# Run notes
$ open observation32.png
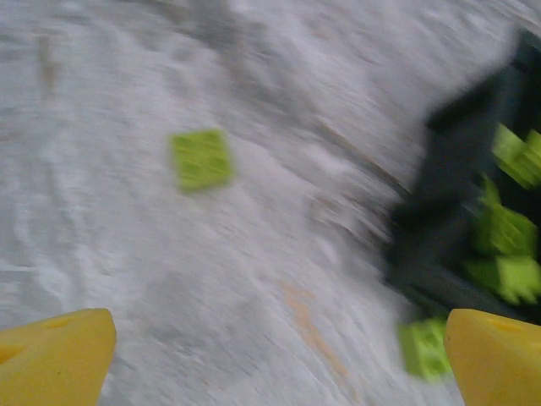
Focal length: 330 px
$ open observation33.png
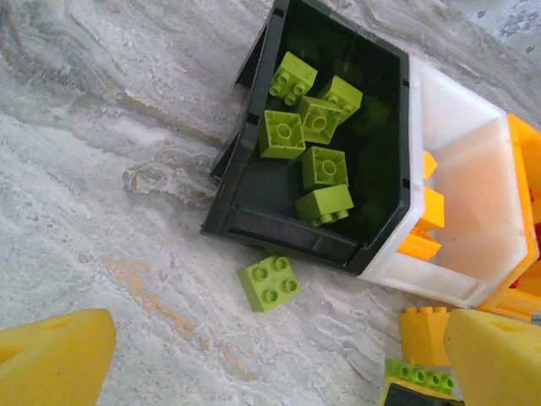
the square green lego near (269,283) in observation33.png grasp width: 3.5cm.
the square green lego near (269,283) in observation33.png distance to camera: 22.3cm.
